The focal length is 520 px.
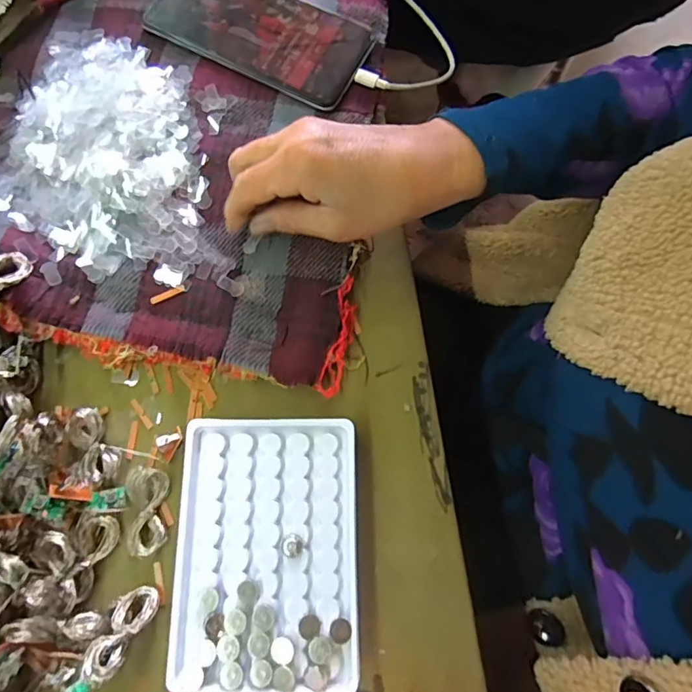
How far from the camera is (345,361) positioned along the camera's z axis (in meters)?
0.328

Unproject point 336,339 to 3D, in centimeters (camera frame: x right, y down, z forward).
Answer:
(-0.7, -0.6, 32.2)

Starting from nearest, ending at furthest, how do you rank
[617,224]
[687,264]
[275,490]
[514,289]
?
[687,264] → [617,224] → [275,490] → [514,289]

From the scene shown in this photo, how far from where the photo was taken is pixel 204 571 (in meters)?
0.292

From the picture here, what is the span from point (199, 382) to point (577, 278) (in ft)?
0.756

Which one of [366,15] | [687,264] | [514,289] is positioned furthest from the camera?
[514,289]

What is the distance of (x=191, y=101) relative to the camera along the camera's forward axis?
344 millimetres

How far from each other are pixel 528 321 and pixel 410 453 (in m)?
0.172

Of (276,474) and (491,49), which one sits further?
(491,49)

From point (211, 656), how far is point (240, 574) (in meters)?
0.037

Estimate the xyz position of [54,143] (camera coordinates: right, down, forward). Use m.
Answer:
(-0.195, -0.136, 0.325)

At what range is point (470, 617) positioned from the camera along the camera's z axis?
0.308 m

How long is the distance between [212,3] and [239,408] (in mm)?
293

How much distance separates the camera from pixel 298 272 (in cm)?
32.5

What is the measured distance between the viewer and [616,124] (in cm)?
31.2

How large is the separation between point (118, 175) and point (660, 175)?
12.27 inches

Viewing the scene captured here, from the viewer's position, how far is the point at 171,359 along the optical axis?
0.322m

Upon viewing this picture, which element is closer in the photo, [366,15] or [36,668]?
[36,668]

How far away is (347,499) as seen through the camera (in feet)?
0.987

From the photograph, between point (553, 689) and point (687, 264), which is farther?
point (553, 689)

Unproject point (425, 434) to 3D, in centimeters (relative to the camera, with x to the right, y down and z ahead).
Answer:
(4.7, 5.0, 32.3)

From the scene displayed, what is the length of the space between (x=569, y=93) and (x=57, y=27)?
365 mm

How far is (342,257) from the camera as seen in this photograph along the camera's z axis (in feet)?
1.086
